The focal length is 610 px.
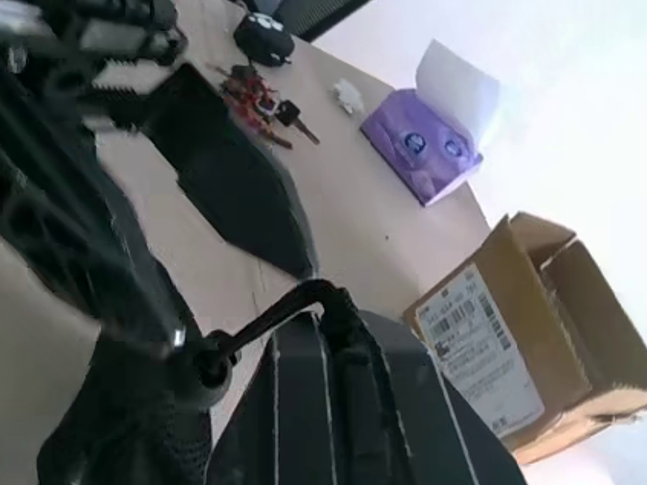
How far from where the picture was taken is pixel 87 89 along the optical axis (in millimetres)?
163

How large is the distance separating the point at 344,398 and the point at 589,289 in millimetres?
431

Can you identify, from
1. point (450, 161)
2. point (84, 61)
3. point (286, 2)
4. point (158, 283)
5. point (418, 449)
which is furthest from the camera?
point (286, 2)

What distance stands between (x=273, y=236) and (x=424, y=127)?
50.0 cm

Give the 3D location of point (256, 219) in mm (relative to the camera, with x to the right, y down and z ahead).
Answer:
(-19, -6, 167)

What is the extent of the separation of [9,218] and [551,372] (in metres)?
0.347

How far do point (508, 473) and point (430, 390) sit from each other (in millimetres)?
12

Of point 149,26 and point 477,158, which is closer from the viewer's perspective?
point 149,26

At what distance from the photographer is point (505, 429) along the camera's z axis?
40.0cm

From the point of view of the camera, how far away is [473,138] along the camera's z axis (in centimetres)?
63.9

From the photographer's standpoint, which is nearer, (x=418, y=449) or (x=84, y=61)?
(x=418, y=449)

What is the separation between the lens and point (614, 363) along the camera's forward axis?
42.6 centimetres

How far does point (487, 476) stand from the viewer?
0.205ft

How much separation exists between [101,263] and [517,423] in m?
0.350

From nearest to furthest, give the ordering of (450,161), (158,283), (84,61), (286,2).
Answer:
(158,283) → (84,61) → (450,161) → (286,2)

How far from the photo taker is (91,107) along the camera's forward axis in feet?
0.546

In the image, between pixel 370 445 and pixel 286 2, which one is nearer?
pixel 370 445

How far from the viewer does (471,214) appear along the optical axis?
2.483 feet

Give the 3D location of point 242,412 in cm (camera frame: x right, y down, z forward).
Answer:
(-0.9, 2.0, 6.8)

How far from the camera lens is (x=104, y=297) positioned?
10.7 centimetres

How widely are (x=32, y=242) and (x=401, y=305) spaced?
432 millimetres

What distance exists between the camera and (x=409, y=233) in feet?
2.058

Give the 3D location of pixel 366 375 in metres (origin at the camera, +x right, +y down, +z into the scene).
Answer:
(0.005, 0.016, 0.074)
